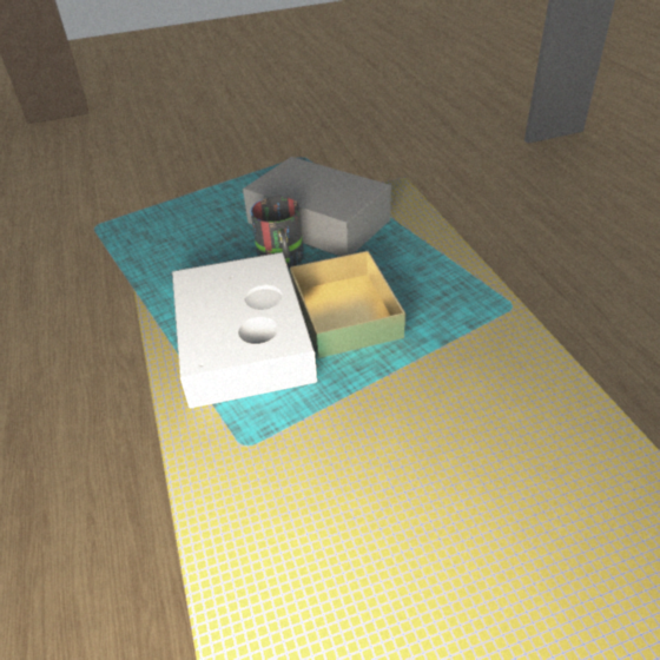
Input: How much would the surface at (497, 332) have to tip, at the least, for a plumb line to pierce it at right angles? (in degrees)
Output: 0 degrees
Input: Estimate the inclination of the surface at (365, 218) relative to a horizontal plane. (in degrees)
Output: 90 degrees
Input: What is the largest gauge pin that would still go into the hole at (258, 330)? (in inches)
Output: 2 inches
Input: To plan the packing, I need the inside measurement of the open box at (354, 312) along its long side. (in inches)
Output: 6 inches
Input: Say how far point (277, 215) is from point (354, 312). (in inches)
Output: 9 inches
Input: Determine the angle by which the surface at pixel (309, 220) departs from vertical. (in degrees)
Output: 0 degrees
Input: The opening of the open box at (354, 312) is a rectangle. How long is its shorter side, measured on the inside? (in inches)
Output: 4 inches
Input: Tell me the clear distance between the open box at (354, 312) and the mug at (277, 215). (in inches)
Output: 1 inch
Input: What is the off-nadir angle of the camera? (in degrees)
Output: 48 degrees
